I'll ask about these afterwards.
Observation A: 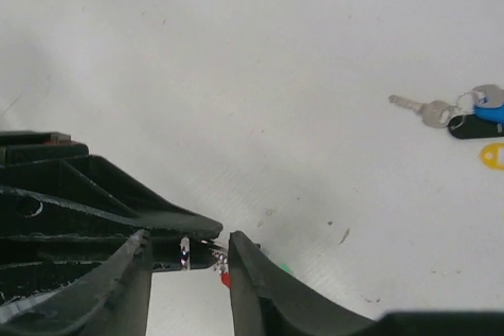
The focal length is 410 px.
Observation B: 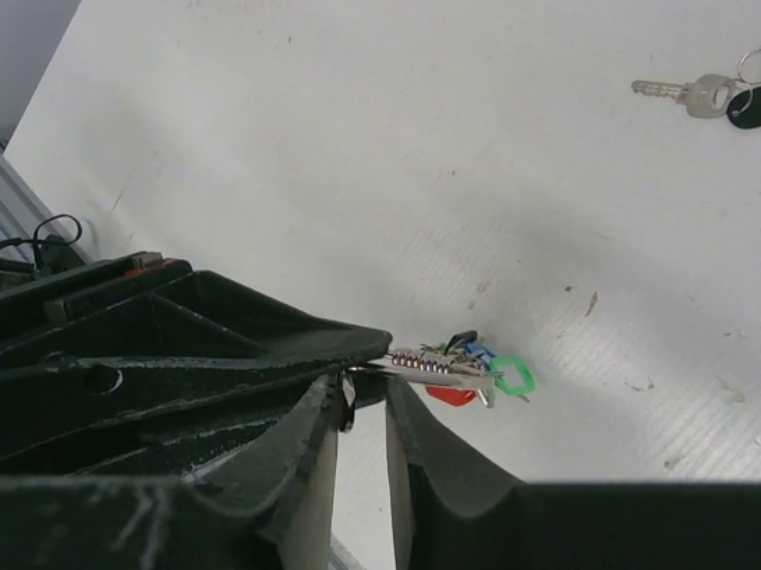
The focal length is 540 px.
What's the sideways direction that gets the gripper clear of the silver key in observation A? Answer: Left
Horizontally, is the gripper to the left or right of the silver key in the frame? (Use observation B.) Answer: Left
